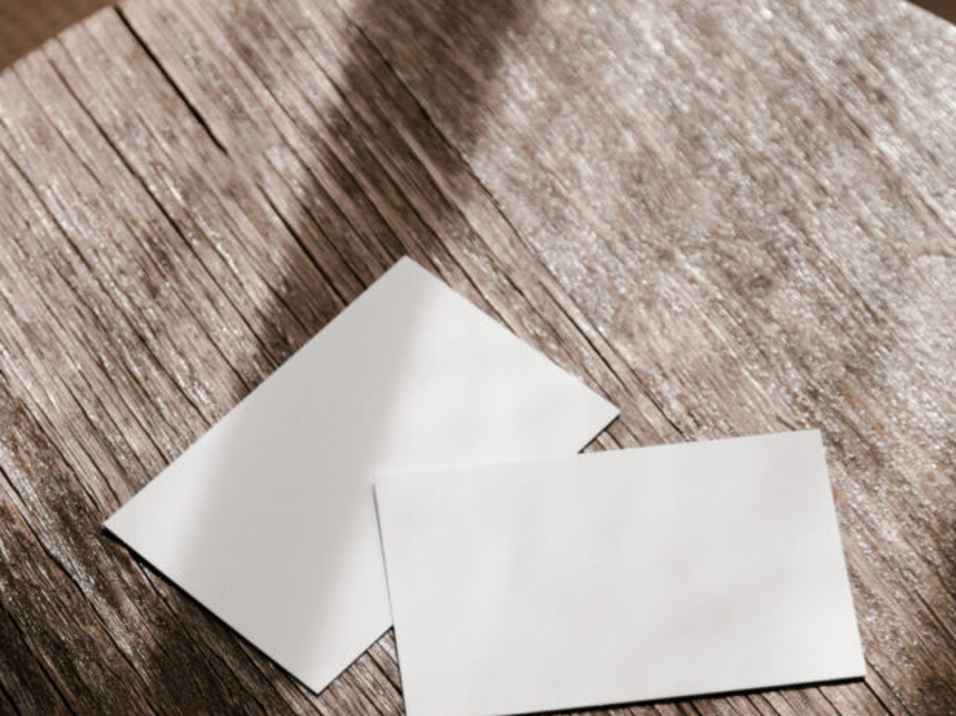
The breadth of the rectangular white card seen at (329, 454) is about two inches.
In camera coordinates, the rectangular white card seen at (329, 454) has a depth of twenty inches.
